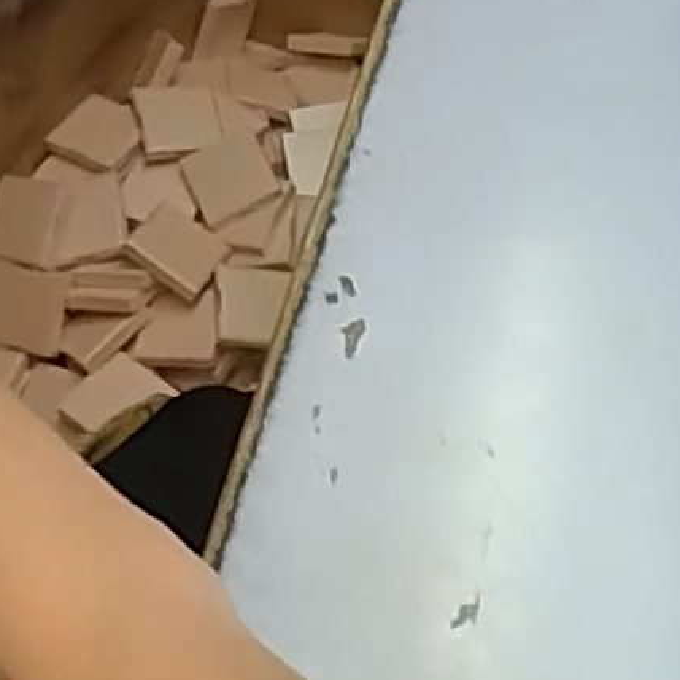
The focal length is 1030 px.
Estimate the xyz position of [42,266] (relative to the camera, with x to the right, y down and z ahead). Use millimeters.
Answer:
(-277, -69, 1015)

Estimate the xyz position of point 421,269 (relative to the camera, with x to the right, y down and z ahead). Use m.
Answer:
(0.032, -0.027, 0.389)

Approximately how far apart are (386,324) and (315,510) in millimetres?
75

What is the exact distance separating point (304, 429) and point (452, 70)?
0.179 metres

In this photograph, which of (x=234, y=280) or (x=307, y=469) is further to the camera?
(x=234, y=280)

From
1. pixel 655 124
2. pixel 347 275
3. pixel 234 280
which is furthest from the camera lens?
pixel 234 280

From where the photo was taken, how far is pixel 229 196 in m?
1.057

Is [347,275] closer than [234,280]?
Yes

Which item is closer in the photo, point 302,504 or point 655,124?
point 302,504

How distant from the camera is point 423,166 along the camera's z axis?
41.6 cm

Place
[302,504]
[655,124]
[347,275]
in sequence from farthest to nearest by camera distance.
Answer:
[655,124]
[347,275]
[302,504]

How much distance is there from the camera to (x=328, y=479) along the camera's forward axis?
34.6cm

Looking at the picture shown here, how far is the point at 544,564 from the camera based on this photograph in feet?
1.179

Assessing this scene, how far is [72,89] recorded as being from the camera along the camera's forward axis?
43.18 inches

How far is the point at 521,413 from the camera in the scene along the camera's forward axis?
1.196ft

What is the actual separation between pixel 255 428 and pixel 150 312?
67.4 centimetres

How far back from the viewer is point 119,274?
3.320 ft

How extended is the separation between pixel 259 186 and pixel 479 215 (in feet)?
2.177

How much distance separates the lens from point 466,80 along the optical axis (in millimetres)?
438

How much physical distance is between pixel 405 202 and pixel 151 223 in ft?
2.253

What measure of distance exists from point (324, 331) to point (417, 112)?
0.111m

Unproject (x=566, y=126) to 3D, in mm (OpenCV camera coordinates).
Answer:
(96, -90, 429)

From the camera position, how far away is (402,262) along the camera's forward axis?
15.35 inches
